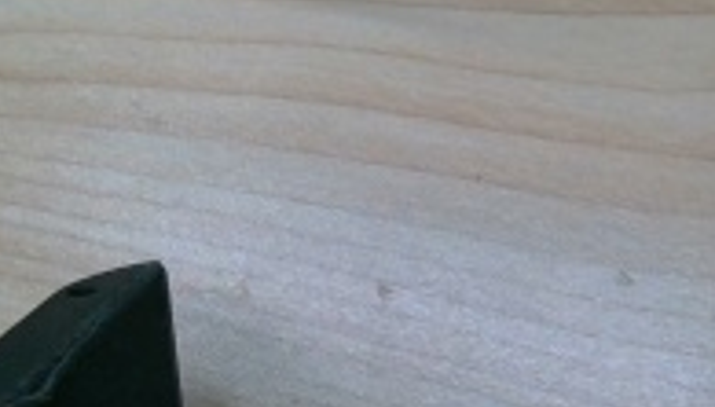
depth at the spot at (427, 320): 10.6 cm
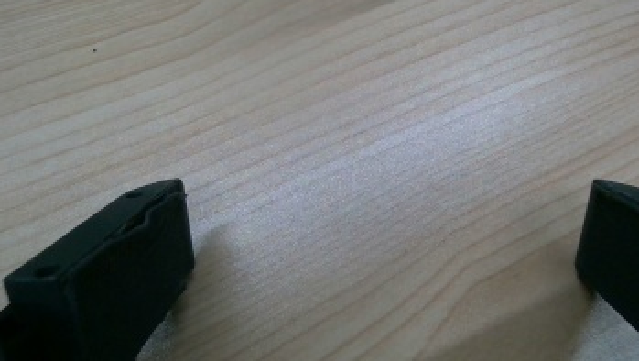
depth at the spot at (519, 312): 9.1 cm
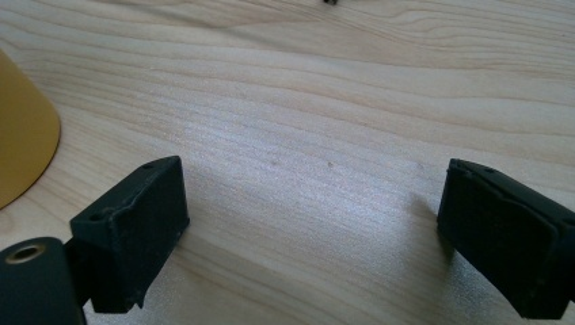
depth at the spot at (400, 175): 10.7 cm
